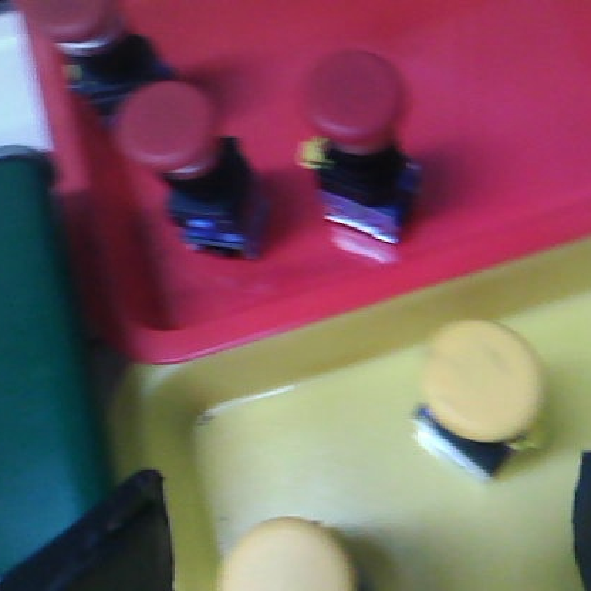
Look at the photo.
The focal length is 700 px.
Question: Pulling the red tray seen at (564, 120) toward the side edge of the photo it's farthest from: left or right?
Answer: left

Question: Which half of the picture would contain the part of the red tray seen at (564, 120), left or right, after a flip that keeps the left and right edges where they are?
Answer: right

